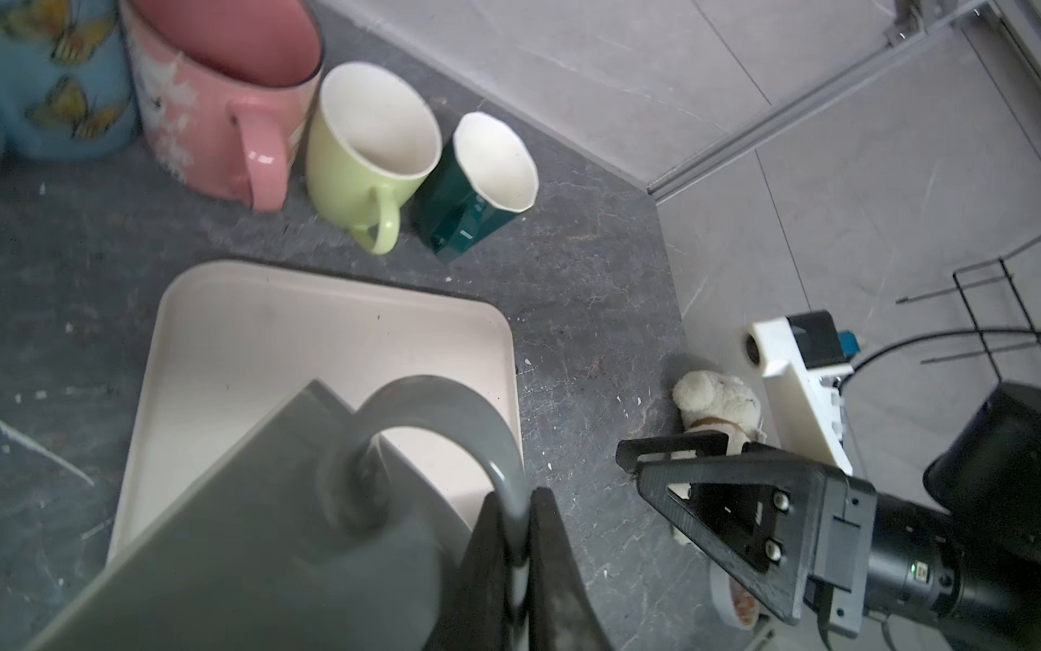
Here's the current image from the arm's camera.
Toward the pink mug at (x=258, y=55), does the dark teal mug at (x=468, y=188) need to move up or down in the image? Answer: Up
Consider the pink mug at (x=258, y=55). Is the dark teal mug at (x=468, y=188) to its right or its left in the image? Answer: Right
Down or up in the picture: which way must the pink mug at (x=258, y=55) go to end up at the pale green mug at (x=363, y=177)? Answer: Down
